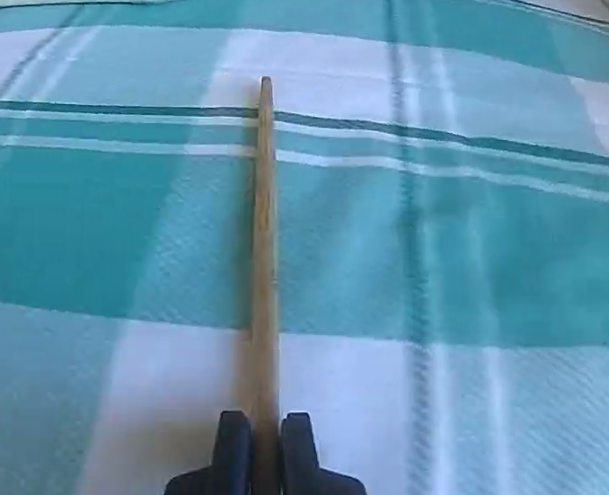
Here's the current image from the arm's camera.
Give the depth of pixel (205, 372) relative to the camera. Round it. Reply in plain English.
13 centimetres.
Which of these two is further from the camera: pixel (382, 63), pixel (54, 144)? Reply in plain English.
The farther one is pixel (382, 63).
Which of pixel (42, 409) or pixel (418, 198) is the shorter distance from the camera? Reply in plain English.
That would be pixel (42, 409).
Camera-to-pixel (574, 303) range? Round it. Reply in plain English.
I'd estimate 16 centimetres.
